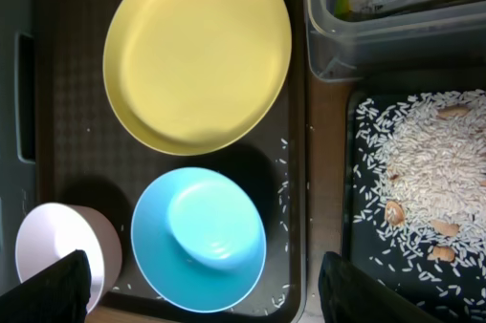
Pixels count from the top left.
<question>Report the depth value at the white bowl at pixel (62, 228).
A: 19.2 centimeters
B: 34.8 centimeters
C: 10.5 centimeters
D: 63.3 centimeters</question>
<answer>B</answer>
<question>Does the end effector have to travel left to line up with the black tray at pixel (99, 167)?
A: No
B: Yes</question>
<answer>B</answer>
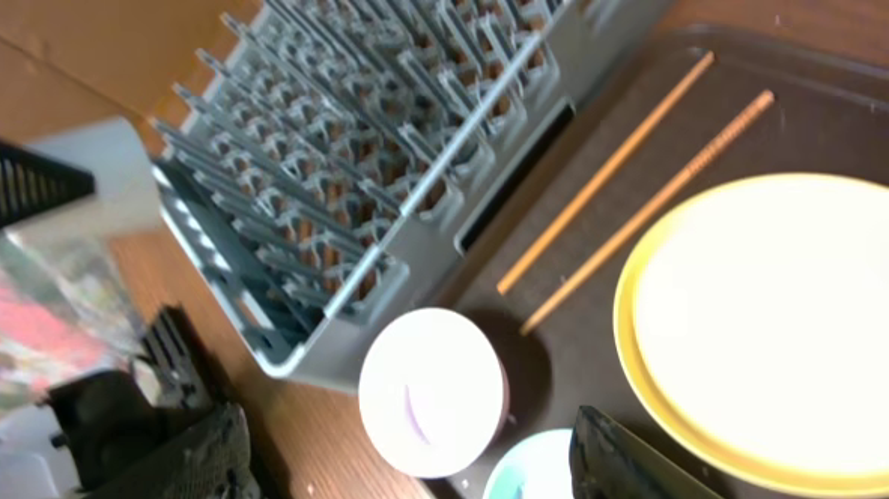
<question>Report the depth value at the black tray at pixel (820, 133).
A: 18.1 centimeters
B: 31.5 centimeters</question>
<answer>B</answer>
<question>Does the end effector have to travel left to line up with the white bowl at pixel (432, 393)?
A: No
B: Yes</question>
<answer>A</answer>
